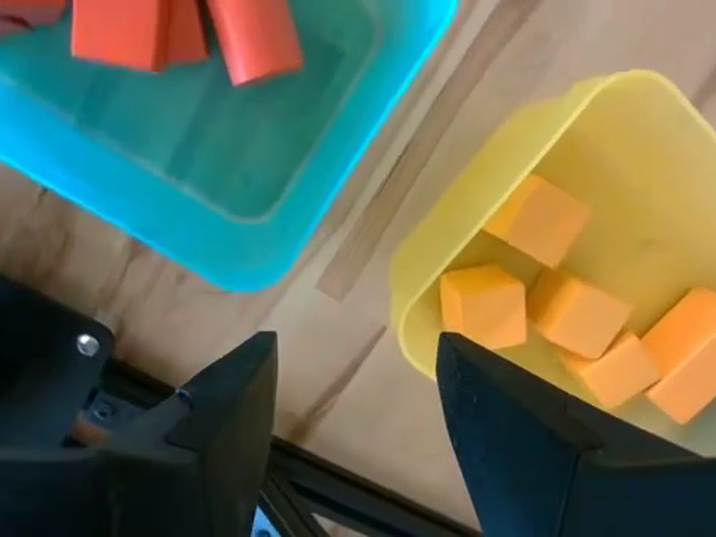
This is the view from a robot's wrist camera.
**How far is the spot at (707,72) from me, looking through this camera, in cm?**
23.6 cm

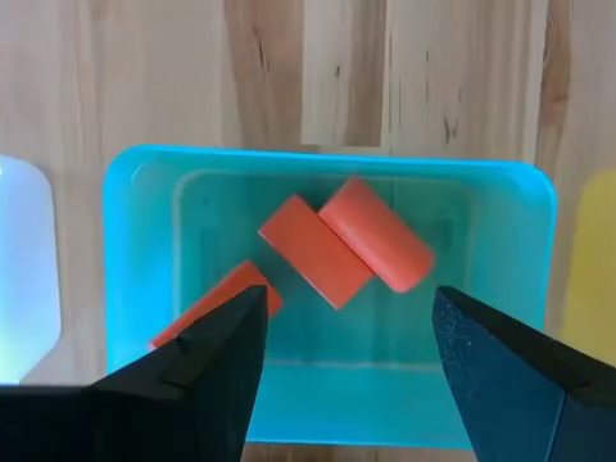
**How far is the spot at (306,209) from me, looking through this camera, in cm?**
21.6 cm

